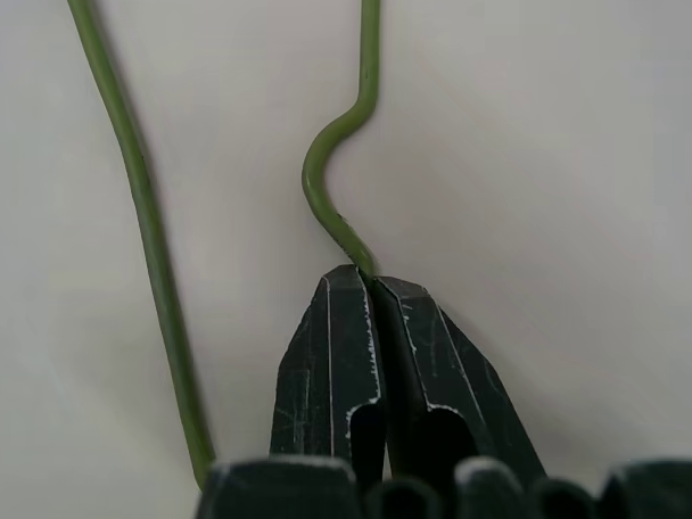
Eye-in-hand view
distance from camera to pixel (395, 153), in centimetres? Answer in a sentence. The distance from the camera to pixel (395, 153) is 11.2 cm.
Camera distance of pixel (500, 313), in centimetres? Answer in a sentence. The z-distance from the camera to pixel (500, 313) is 11.2 cm.
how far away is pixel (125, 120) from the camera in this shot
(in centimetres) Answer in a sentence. The range from the camera to pixel (125, 120) is 10.6 cm.
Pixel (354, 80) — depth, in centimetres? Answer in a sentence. The scene depth at pixel (354, 80) is 11.4 cm.
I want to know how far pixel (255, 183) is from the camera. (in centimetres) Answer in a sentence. The scene depth at pixel (255, 183) is 10.7 cm.
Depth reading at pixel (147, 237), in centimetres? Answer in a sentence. From the lens, pixel (147, 237) is about 10.4 cm away.
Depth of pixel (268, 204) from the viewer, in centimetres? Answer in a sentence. Relative to the camera, pixel (268, 204) sits at a depth of 10.7 cm.
